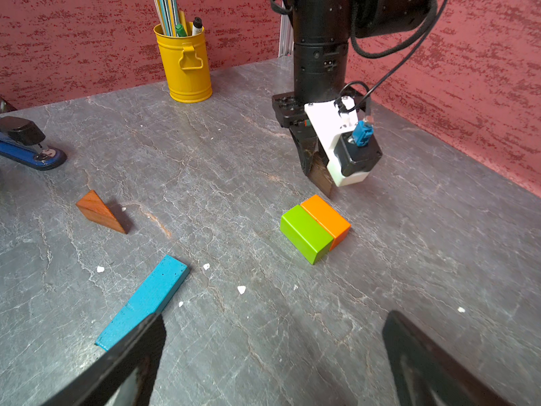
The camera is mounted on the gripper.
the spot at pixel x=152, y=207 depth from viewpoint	31.2 centimetres
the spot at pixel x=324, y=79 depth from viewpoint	23.5 centimetres
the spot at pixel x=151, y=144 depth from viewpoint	39.2 centimetres
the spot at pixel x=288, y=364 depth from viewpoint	21.2 centimetres
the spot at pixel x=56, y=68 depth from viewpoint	48.6 centimetres
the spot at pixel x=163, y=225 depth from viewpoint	29.5 centimetres
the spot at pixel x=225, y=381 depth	20.2 centimetres
